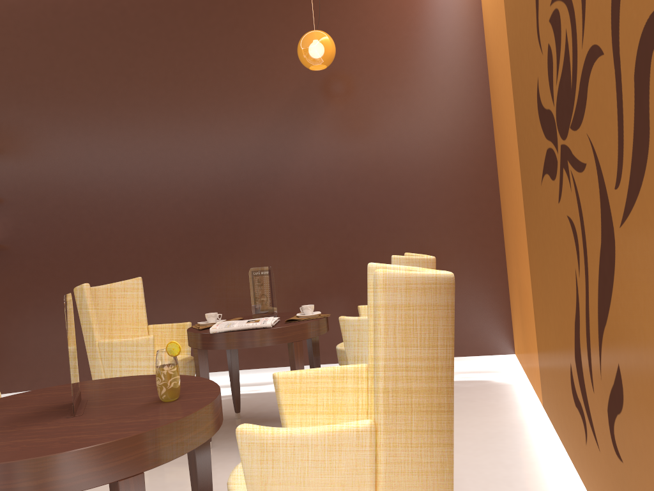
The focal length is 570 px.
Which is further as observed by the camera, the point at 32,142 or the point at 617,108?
the point at 32,142

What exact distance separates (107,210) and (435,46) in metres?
3.19

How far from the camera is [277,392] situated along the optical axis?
6.19 feet

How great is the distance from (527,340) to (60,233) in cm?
398

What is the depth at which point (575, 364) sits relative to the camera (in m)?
2.10

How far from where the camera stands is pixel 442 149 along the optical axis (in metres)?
4.75

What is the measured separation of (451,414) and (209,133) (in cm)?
410

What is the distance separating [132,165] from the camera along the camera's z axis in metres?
5.08

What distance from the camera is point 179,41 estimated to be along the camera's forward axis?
200 inches

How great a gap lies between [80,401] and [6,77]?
436cm

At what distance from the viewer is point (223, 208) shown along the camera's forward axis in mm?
5051

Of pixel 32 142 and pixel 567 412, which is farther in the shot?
pixel 32 142

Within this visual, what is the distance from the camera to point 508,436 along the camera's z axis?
302 centimetres

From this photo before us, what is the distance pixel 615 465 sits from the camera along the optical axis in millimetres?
1630

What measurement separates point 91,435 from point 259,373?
382 cm

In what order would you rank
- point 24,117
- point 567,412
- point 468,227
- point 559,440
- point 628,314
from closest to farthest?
point 628,314 → point 567,412 → point 559,440 → point 468,227 → point 24,117

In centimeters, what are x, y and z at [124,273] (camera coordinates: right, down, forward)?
(-181, 25, 507)

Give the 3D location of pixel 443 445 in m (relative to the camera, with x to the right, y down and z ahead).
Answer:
(0.29, 0.50, 1.41)

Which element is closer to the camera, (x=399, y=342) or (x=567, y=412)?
(x=399, y=342)

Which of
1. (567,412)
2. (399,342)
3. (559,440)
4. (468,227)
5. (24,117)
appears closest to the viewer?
(399,342)

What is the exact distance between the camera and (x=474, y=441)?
3001 mm

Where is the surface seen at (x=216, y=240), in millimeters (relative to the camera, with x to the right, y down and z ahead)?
(-988, -48, 5052)

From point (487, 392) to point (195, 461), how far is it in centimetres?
259
